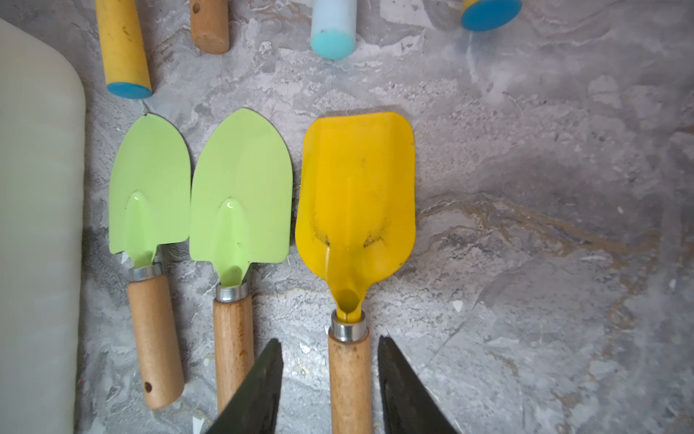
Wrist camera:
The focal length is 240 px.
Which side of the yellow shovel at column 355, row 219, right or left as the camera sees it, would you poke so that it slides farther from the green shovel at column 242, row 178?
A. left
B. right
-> A
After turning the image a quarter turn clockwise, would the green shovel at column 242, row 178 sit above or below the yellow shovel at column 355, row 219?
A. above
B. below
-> A
